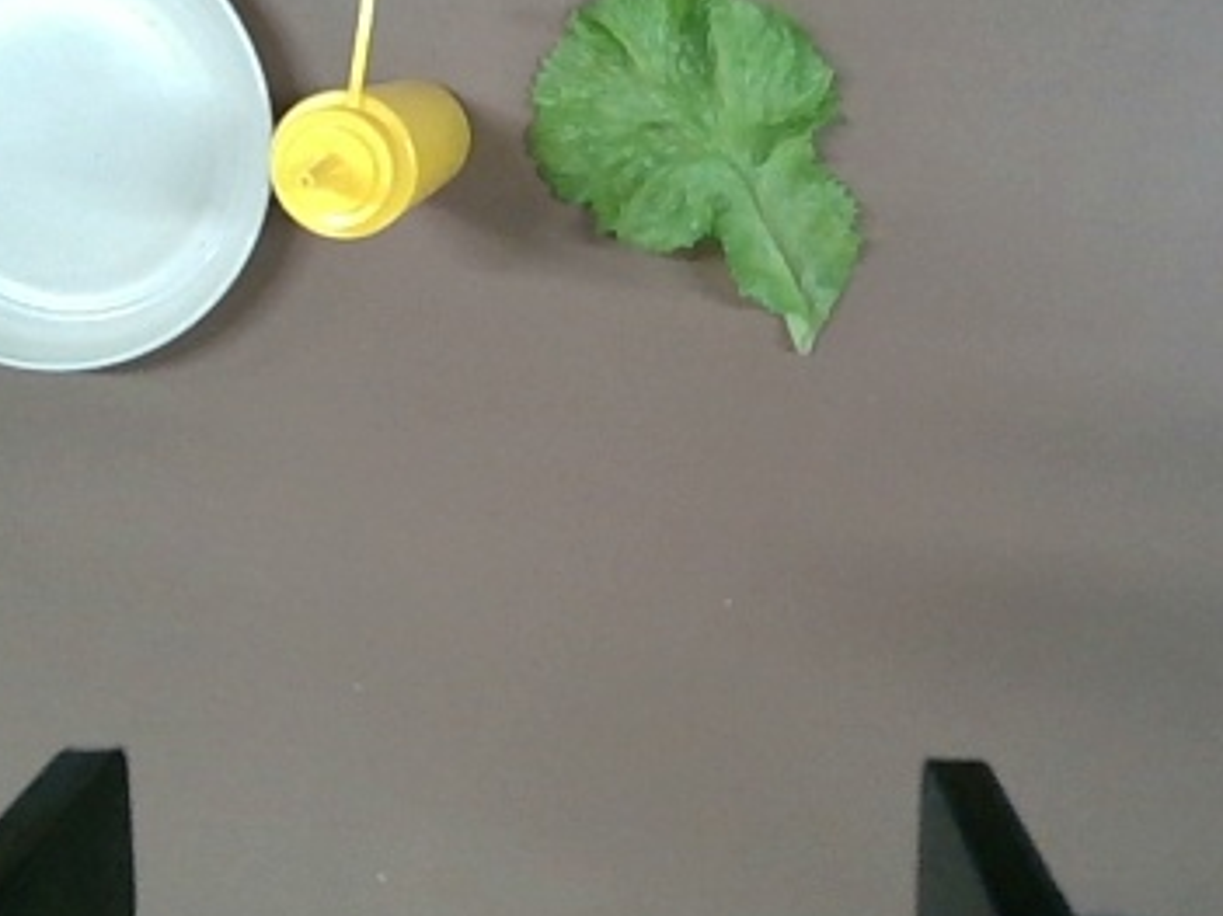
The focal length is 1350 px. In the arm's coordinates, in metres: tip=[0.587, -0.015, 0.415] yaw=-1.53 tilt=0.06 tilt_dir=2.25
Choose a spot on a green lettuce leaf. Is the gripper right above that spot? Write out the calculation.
Green lettuce leaf: at (681, 99)
Spot straight below the gripper: (640, 288)
Error right in the image ≈ 0.017 m
Error up in the image ≈ 0.079 m
Image right, in the arm's axes = (cos(yaw), sin(yaw)) = (cos(-1.53), sin(-1.53)) = (0.041, -0.999)
Image up, in the arm's axes = (-sin(yaw), cos(yaw)) = (0.999, 0.041)
Move = error right * image right + error up * image up = 0.017 * (0.041, -0.999) + 0.079 * (0.999, 0.041) = (0.080, -0.014) m
Goal = tip + move = (0.587, -0.015) + (0.080, -0.014) = (0.667, -0.029) m
Length of the move = sqrt(0.080^2 + (-0.014)^2) = 0.081 m
Lined up (within 0.02 m)? 0.081 >= 0.02, so no
